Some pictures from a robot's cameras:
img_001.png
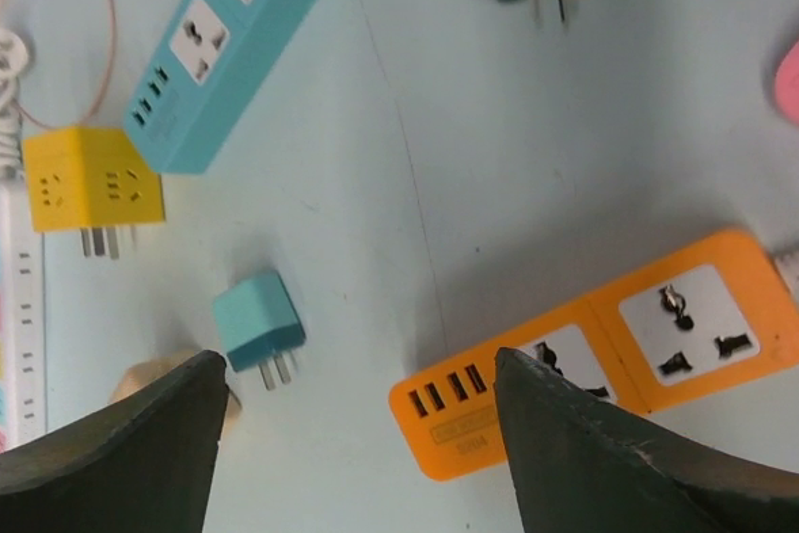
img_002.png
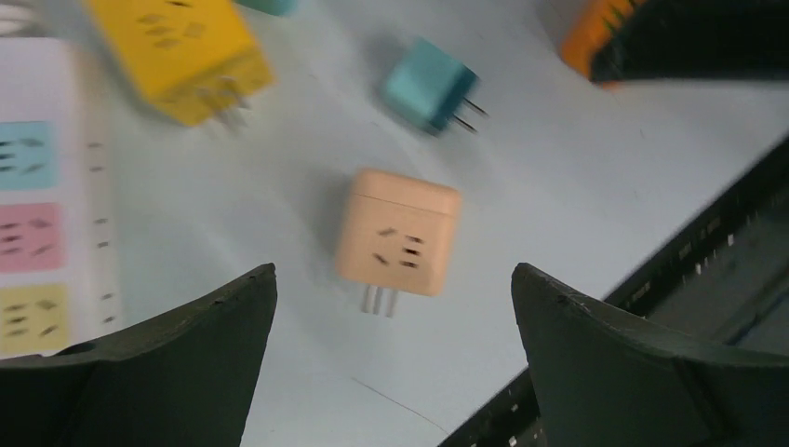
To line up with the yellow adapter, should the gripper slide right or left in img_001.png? left
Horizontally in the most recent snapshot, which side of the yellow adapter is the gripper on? right
